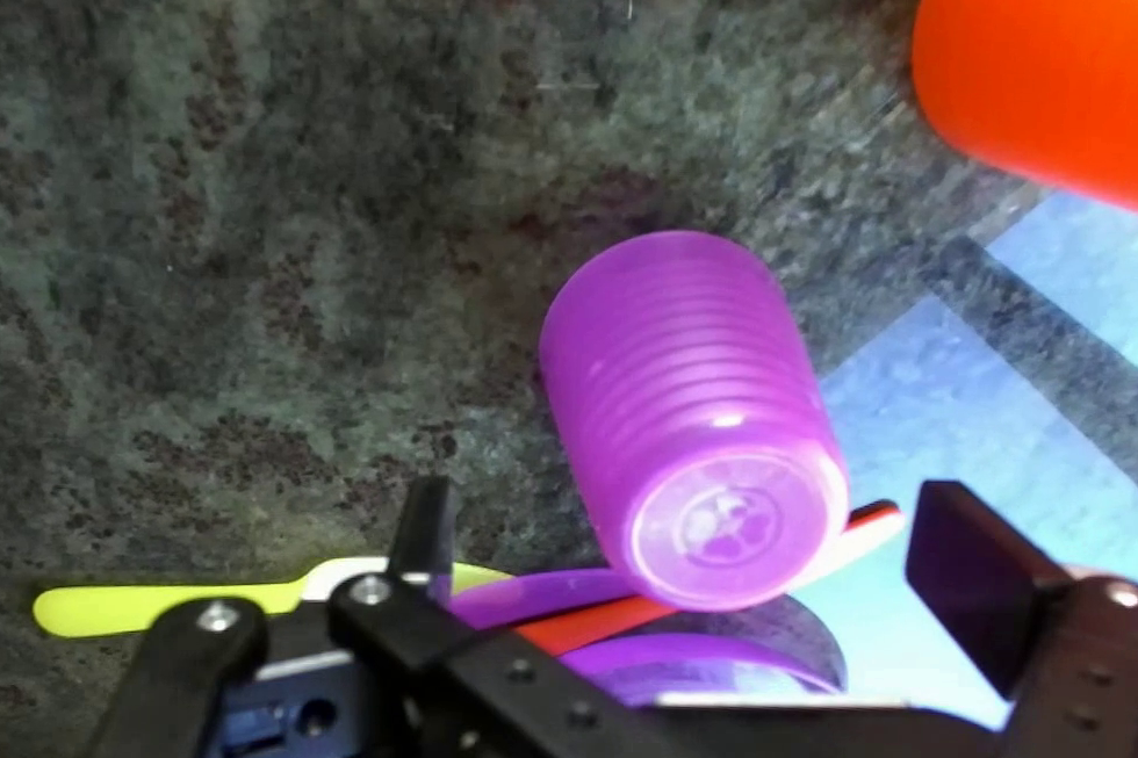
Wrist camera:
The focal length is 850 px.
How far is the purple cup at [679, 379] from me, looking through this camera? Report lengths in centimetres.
approximately 18.9 cm

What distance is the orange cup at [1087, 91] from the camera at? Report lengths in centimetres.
approximately 16.2 cm

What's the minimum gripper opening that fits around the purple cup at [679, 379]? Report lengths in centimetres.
approximately 6.0 cm

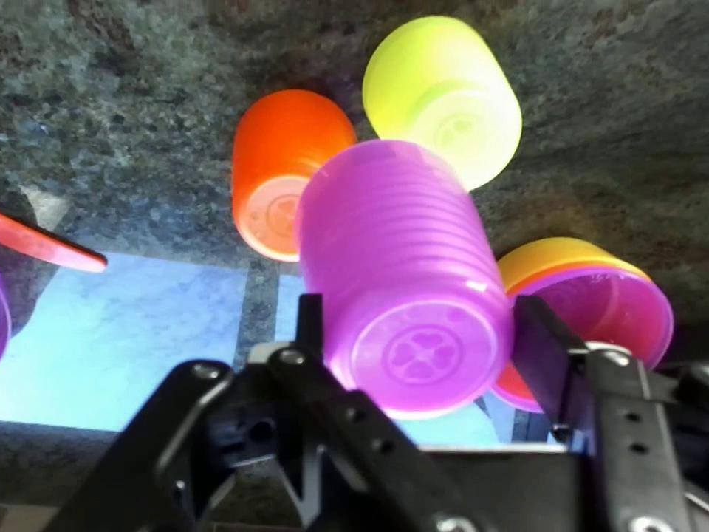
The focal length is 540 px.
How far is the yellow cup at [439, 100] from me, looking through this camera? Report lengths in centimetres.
approximately 23.4 cm

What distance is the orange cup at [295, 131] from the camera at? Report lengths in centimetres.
approximately 27.3 cm

